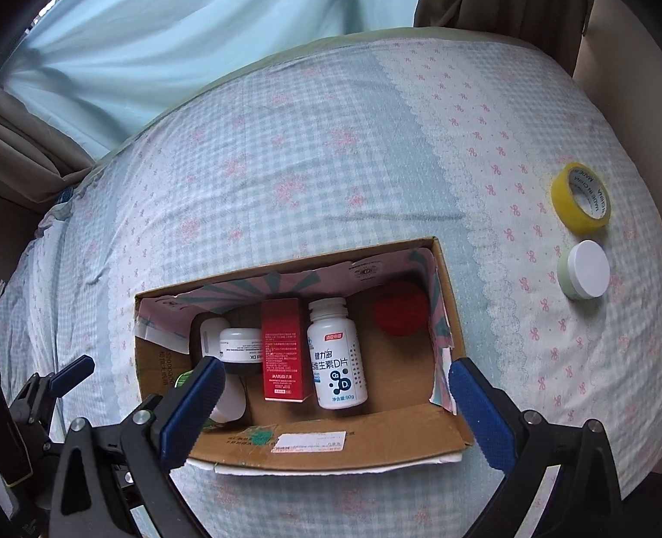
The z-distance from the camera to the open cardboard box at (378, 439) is 7.3 inches.
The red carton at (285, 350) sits 9.7 inches from the camera.
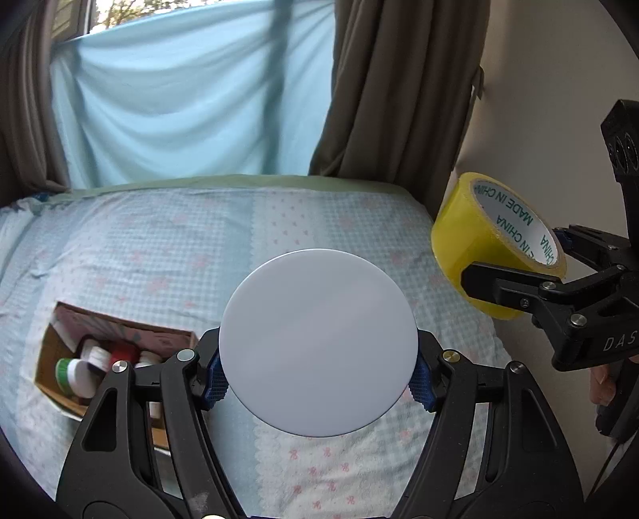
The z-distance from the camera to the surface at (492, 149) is 22.5 inches.
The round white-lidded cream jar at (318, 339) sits 2.8 inches from the camera.
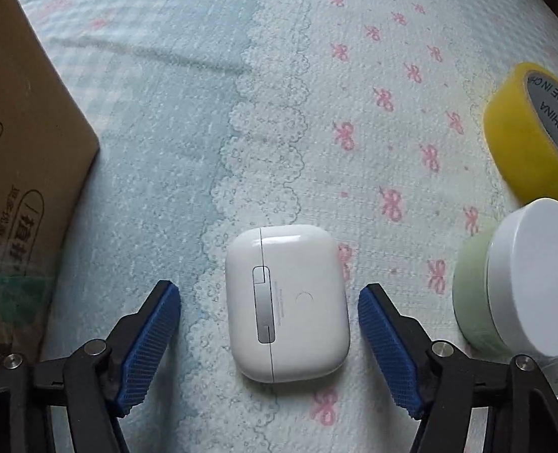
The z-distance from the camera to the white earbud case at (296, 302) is 4.1 inches.
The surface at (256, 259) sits 4.2 inches from the camera.
